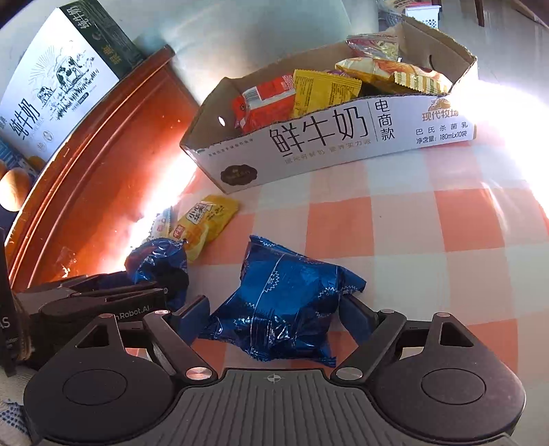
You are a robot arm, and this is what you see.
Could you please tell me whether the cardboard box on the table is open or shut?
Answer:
The cardboard box is open at the top.
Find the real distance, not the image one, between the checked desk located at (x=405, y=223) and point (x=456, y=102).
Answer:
Around 0.118 metres.
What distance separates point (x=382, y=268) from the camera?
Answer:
Around 0.175 metres.
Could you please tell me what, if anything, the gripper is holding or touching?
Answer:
A dark blue packet is at the gripper's fingertips, though it isn't clear whether it is being firmly held.
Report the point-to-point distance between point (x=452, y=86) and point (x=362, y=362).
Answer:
Around 0.212 metres.
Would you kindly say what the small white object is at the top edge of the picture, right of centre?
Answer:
A white basket
